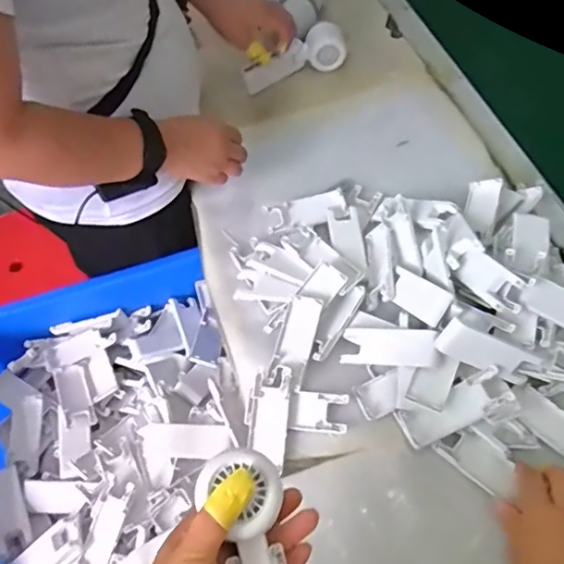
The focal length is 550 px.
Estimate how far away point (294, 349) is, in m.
0.590
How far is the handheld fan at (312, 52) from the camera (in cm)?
84.1
